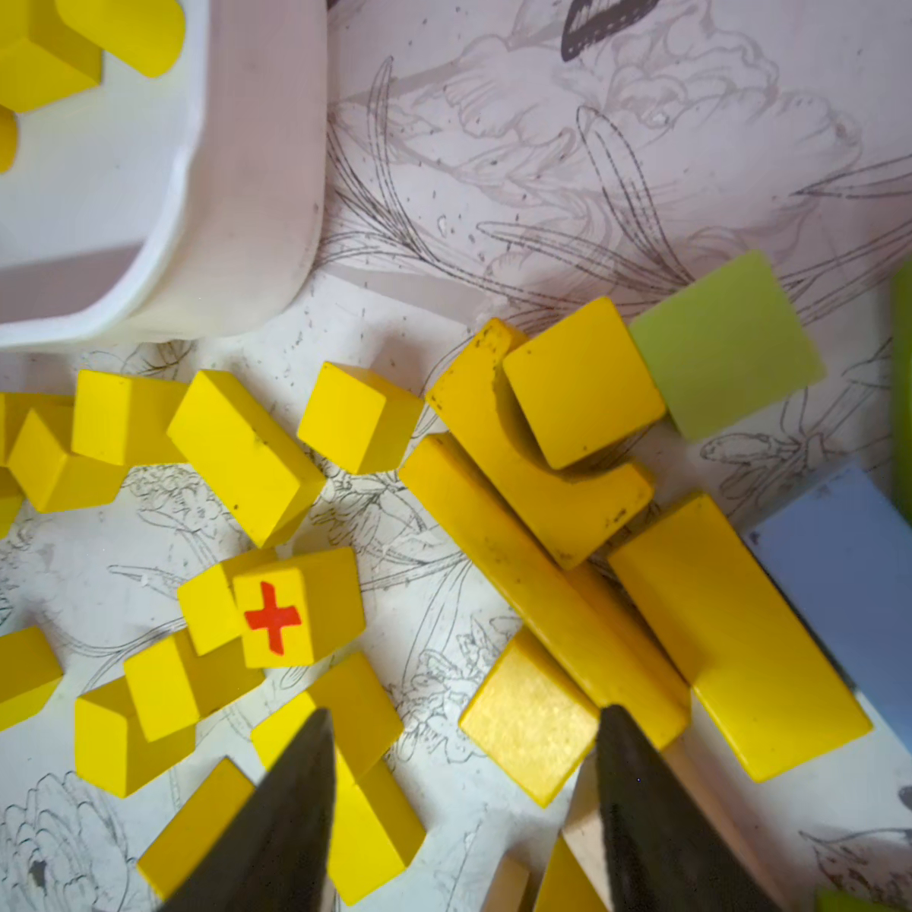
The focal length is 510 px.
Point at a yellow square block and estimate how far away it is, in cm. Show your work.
Location: (527, 716)
Edge pixels: (493, 760), (571, 679)
Span in the image = √((571 - 493)² + (760 - 679)²) = 112 px
True span ≈ 3.0 cm
Distance from the camera = focal length × true span / span in the image = 510 × 3.0 / 112 = 13.7 cm
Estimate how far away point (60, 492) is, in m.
0.207
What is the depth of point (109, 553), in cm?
23.5
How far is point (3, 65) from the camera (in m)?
0.215
